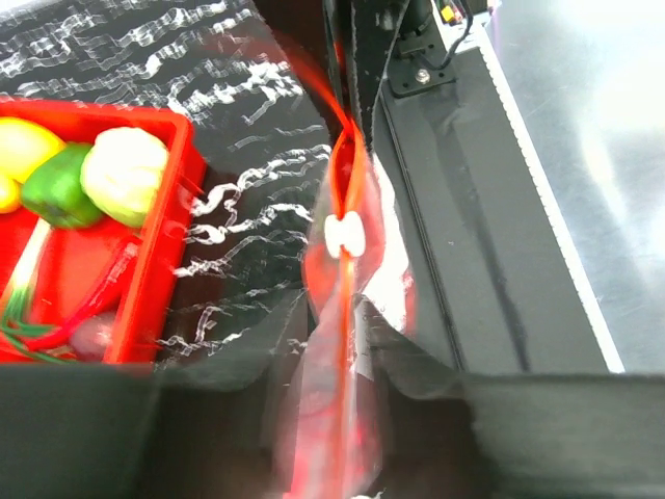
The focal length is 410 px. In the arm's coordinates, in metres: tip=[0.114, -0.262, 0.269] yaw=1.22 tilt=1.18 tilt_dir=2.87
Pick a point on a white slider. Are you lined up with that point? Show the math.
White slider: pixel (345, 233)
Spot straight below the gripper: (329, 306)
Error right in the image ≈ 0.008 m
Error up in the image ≈ 0.025 m
Image right, in the arm's axes = (cos(yaw), sin(yaw)) = (cos(1.22), sin(1.22)) = (0.344, 0.939)
Image up, in the arm's axes = (-sin(yaw), cos(yaw)) = (-0.939, 0.344)
Move = error right × image right + error up × image up = 0.008 × (0.344, 0.939) + 0.025 × (-0.939, 0.344) = (-0.021, 0.016) m
Goal = tip + move = (0.114, -0.262) + (-0.021, 0.016) = (0.093, -0.246) m
Distance to move = √((-0.021)² + 0.016²) = 0.026 m
Lined up (within 0.02 m)? 0.026 ≥ 0.02, so no
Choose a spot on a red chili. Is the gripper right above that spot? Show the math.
Red chili: pixel (107, 290)
Spot straight below the gripper: (329, 306)
Error right in the image ≈ -0.274 m
Error up in the image ≈ 0.059 m
Image right, in the arm's axes = (cos(yaw), sin(yaw)) = (cos(1.22), sin(1.22)) = (0.344, 0.939)
Image up, in the arm's axes = (-sin(yaw), cos(yaw)) = (-0.939, 0.344)
Move = error right × image right + error up × image up = -0.274 × (0.344, 0.939) + 0.059 × (-0.939, 0.344) = (-0.150, -0.237) m
Goal = tip + move = (0.114, -0.262) + (-0.150, -0.237) = (-0.036, -0.499) m
Distance to move = √((-0.150)² + (-0.237)²) = 0.280 m
Lined up (within 0.02 m)? 0.280 ≥ 0.02, so no
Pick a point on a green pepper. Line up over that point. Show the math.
Green pepper: pixel (52, 192)
Spot straight below the gripper: (329, 306)
Error right in the image ≈ -0.325 m
Error up in the image ≈ 0.154 m
Image right, in the arm's axes = (cos(yaw), sin(yaw)) = (cos(1.22), sin(1.22)) = (0.344, 0.939)
Image up, in the arm's axes = (-sin(yaw), cos(yaw)) = (-0.939, 0.344)
Move = error right × image right + error up × image up = -0.325 × (0.344, 0.939) + 0.154 × (-0.939, 0.344) = (-0.256, -0.252) m
Goal = tip + move = (0.114, -0.262) + (-0.256, -0.252) = (-0.142, -0.514) m
Distance to move = √((-0.256)² + (-0.252)²) = 0.359 m
Lined up to begin with (within 0.02 m)? 0.359 ≥ 0.02, so no
